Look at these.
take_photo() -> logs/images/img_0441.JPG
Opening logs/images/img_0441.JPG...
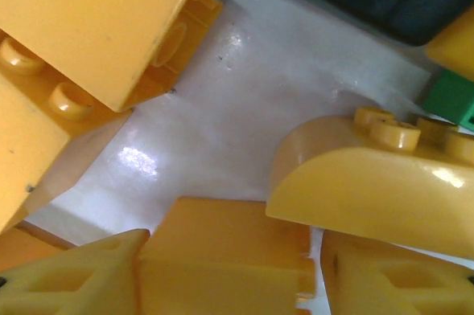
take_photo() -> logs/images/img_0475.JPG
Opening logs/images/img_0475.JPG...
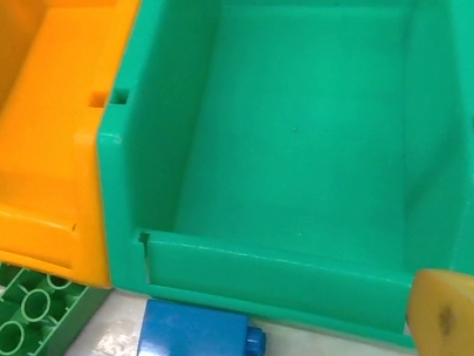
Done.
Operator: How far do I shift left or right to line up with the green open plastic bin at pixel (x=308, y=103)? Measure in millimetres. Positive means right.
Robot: +64
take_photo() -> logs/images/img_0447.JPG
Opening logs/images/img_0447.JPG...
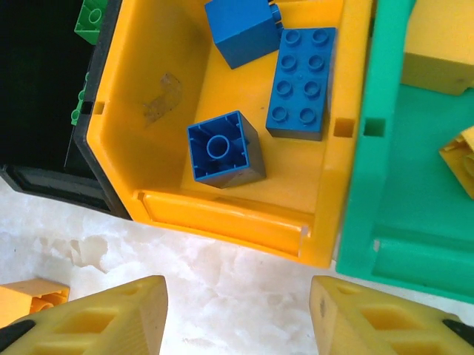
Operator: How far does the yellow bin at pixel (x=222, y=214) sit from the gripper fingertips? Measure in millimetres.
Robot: 60
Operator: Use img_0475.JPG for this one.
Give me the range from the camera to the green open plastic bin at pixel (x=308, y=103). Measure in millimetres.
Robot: 229
